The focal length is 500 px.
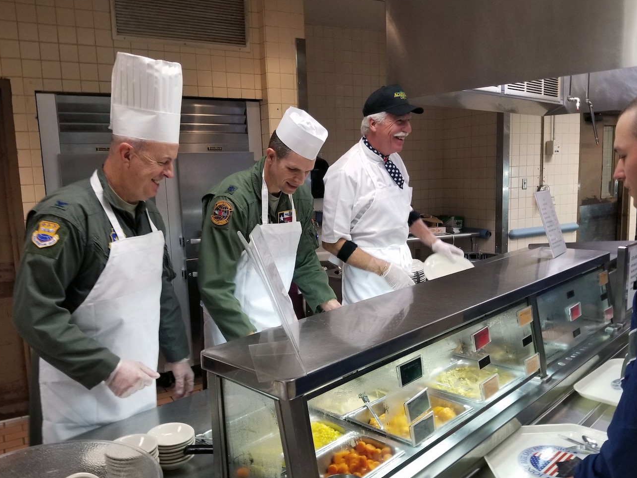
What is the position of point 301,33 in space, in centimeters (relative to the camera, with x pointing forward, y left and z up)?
(435, 14, 176)

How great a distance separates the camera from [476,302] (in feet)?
4.90

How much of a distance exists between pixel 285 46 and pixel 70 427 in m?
3.51

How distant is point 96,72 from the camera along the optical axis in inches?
145

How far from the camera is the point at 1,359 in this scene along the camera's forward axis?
12.4 ft

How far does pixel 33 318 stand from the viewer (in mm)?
1426

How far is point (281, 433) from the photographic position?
1.00 metres

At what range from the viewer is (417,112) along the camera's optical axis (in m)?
2.61

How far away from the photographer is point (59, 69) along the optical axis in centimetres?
357

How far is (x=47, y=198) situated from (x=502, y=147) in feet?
14.9

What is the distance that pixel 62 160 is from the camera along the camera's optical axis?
356cm

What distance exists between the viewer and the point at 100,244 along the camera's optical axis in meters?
1.60

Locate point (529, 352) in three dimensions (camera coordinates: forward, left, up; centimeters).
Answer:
(174, -74, -40)

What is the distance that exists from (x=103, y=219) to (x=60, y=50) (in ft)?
8.36

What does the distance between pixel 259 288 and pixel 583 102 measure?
2198 mm

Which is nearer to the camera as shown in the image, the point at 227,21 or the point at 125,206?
the point at 125,206

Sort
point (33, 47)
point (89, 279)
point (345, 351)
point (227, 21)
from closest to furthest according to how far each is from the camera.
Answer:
point (345, 351) → point (89, 279) → point (33, 47) → point (227, 21)

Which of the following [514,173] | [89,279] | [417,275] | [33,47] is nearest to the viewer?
[89,279]

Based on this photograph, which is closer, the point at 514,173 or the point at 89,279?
the point at 89,279

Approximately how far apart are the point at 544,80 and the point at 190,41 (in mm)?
2653

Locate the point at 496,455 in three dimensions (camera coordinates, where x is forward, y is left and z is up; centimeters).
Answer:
(134, -48, -59)

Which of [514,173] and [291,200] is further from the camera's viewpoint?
[514,173]

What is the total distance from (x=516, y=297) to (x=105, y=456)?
1.28 metres
